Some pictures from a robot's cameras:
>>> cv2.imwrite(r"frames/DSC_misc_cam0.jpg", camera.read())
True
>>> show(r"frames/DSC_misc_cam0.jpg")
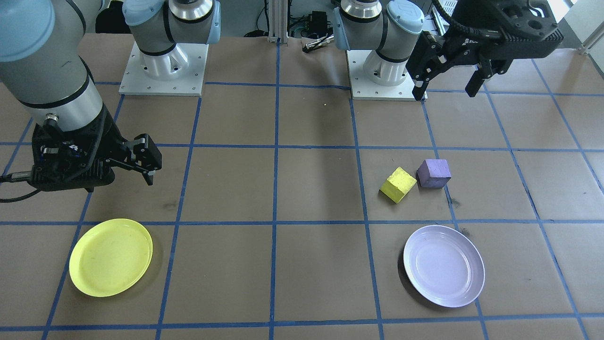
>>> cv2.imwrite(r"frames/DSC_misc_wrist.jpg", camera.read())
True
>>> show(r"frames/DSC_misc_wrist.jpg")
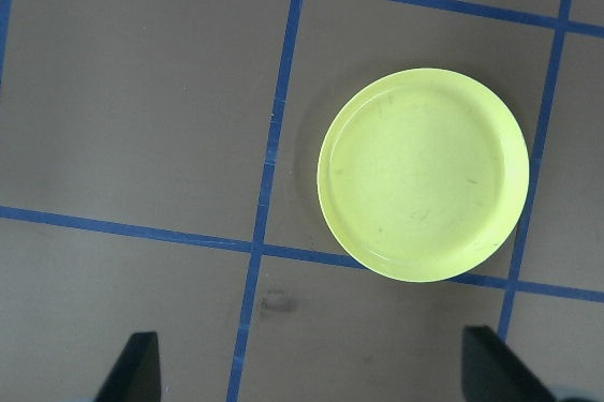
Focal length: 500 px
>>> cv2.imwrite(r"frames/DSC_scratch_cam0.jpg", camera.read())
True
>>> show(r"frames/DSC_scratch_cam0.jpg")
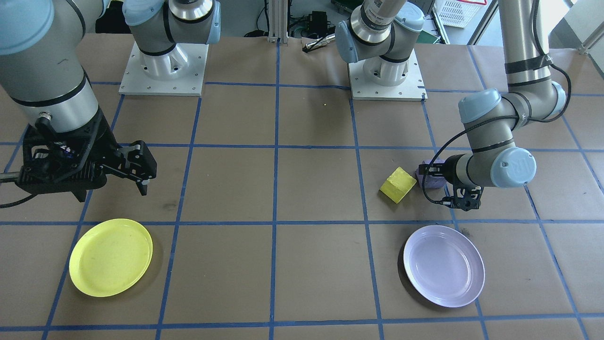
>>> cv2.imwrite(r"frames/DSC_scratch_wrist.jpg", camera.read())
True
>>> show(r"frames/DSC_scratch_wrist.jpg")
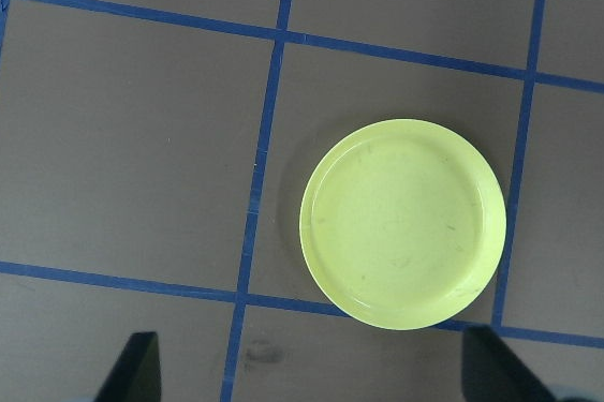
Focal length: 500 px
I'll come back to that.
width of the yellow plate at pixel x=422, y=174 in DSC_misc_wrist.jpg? 18.6cm.
